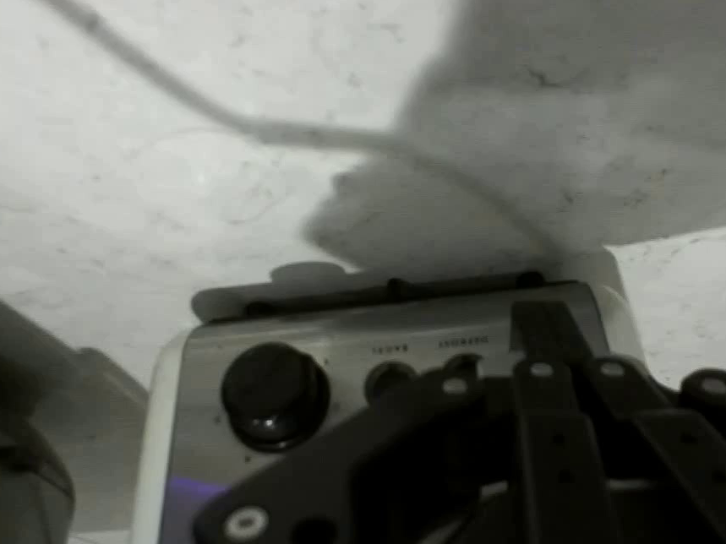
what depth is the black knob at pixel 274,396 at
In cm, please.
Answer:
17.5
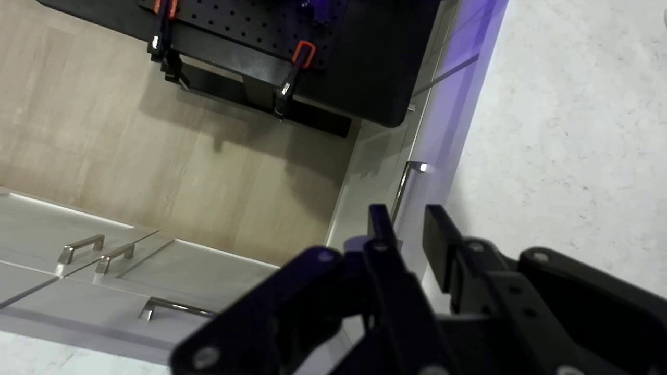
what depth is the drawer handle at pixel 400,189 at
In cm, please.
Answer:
62.8
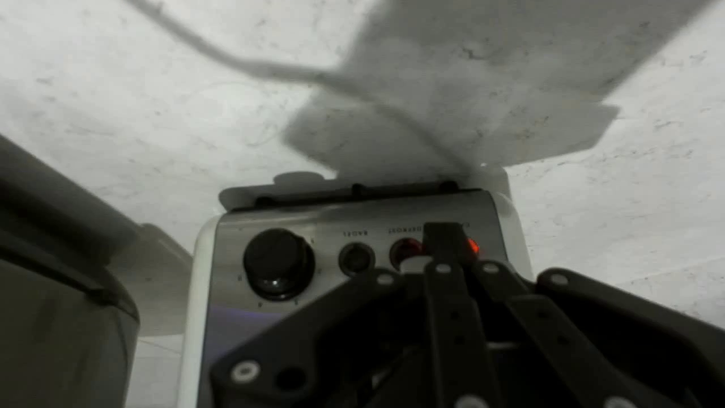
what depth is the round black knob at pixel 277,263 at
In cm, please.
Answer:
17.3
